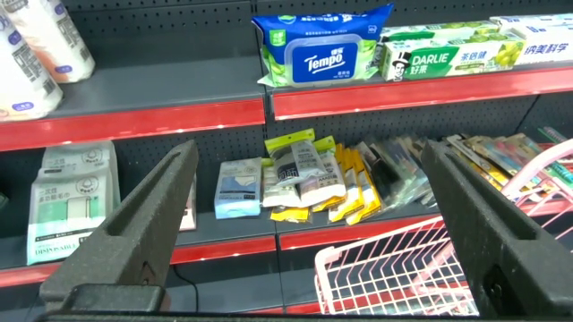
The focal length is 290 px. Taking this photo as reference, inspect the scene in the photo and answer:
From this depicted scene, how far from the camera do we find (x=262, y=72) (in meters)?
0.512

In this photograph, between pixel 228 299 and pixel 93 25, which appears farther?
pixel 228 299

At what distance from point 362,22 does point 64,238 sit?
2.619 feet

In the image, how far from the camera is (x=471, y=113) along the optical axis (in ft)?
2.983

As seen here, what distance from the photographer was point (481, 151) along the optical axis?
86.5cm

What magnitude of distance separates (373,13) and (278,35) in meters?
0.137

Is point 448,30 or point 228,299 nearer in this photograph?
point 448,30

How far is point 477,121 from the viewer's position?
932 mm

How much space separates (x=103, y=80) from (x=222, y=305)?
2.653 feet

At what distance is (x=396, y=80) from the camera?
463 mm

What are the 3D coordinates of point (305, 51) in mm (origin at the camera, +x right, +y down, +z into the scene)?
(31, -158, 413)

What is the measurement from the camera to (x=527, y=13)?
71.8cm

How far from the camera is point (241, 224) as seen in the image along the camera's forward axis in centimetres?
76.7

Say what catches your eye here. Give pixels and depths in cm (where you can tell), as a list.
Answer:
- blue wet-wipe pack (327, 45): 41.0 cm
- pink wire cart (385, 268)

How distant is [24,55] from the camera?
15.71 inches

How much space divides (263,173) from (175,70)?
406 millimetres

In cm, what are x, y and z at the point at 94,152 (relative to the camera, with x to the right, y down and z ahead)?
(-51.7, -3.2, 80.8)

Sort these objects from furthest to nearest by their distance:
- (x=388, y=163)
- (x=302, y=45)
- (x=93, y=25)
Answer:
(x=388, y=163) > (x=93, y=25) > (x=302, y=45)
